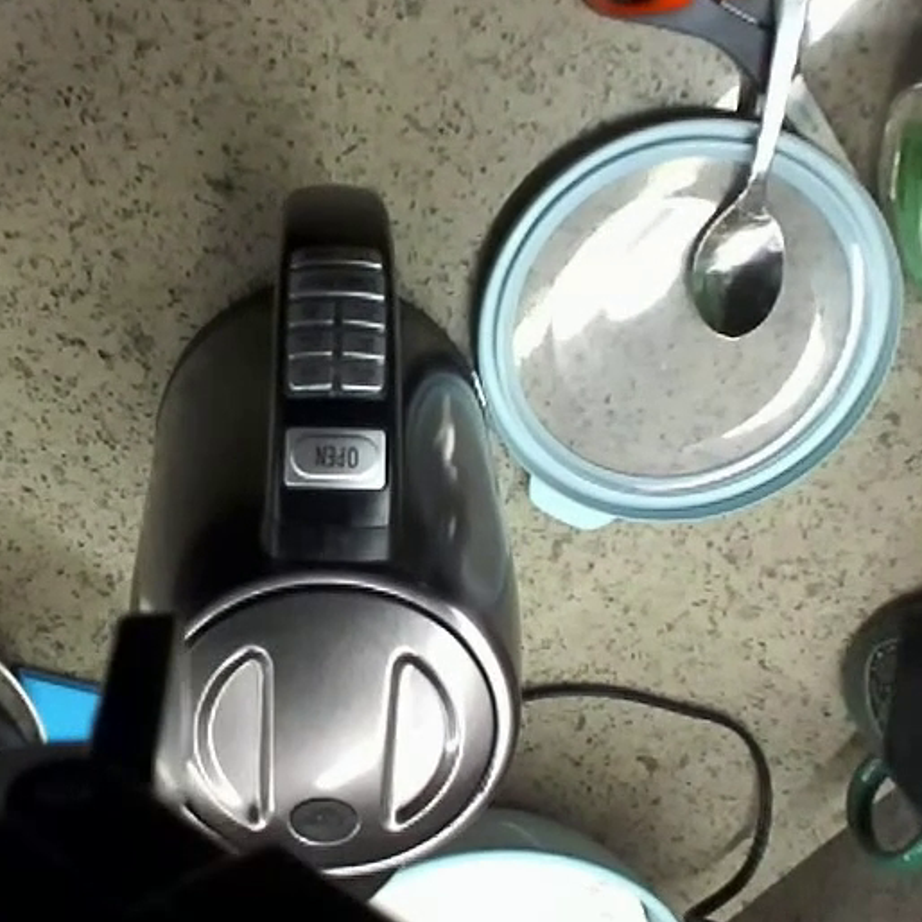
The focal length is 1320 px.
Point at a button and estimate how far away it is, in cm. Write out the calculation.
Pixel: (338, 460)
Endpoints: (284, 457), (385, 460)
Apparent size = √((385 - 284)² + (460 - 457)²) = 101 px
Physical size ≈ 3.0 cm
Depth = focal length × physical size / apparent size = 1320 × 3.0 / 101 = 39.2 cm
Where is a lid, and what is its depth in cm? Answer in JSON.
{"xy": [664, 418], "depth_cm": 62.7}
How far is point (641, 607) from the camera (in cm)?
67.8
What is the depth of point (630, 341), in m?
0.609
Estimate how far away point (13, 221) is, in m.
0.587
